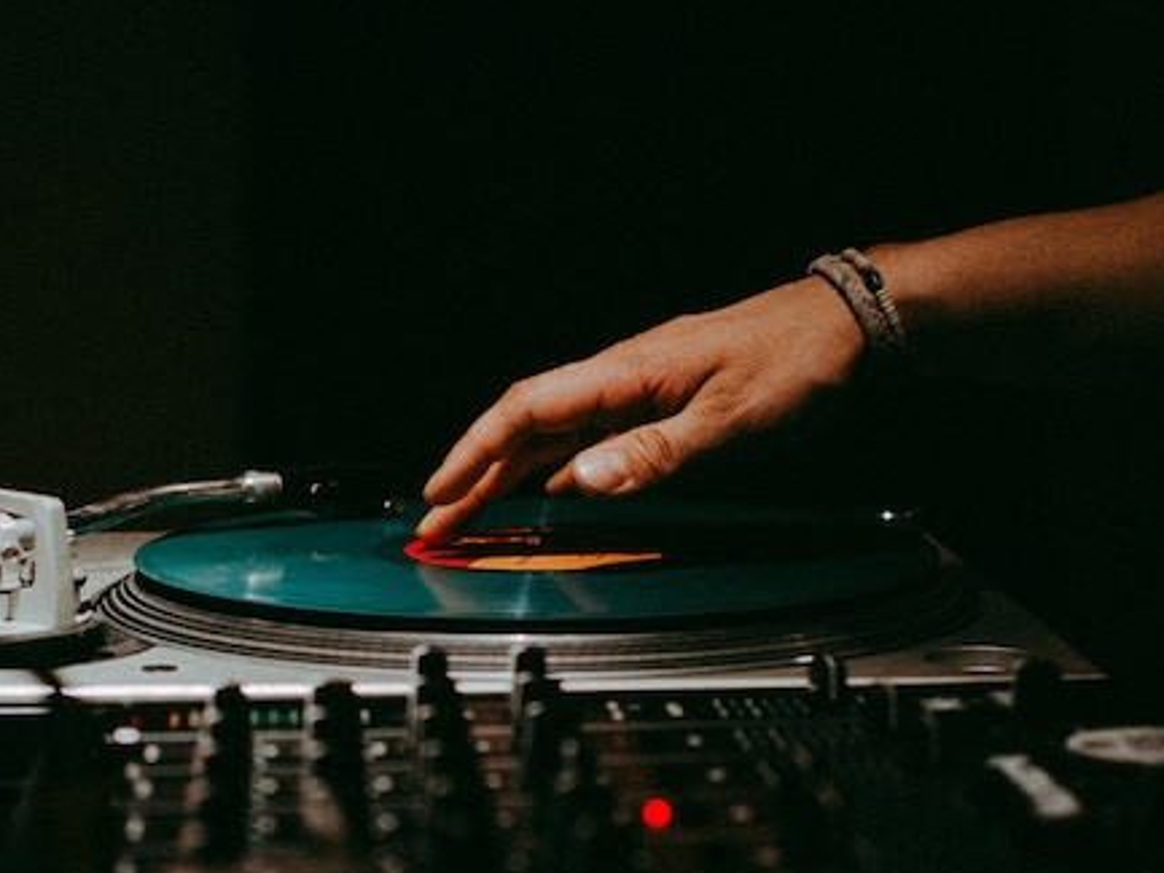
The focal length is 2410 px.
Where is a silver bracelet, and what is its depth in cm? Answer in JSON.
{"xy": [864, 299], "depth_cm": 95.6}
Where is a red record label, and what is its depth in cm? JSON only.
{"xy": [530, 552], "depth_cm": 100.5}
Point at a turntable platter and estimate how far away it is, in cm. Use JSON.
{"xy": [552, 589], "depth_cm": 87.6}
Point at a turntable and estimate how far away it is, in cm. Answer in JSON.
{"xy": [313, 613], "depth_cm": 81.7}
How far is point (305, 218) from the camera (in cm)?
127.0
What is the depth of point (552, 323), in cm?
126.5
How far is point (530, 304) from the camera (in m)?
1.266
